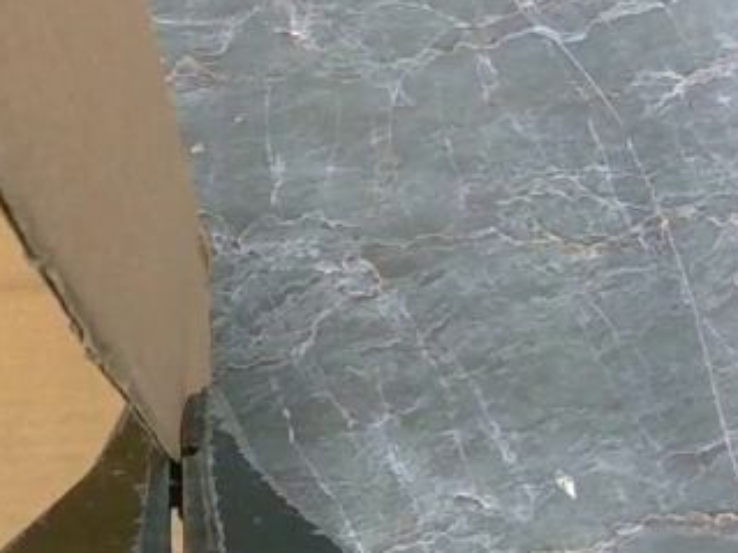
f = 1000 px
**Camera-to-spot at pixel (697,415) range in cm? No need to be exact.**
21 cm

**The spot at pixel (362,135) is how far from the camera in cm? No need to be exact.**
24 cm

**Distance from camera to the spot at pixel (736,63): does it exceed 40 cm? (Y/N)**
N

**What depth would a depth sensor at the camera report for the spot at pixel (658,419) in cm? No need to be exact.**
21 cm

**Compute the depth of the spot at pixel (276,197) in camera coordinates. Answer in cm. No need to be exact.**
23 cm

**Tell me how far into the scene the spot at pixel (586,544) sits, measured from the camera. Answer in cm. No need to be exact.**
20 cm

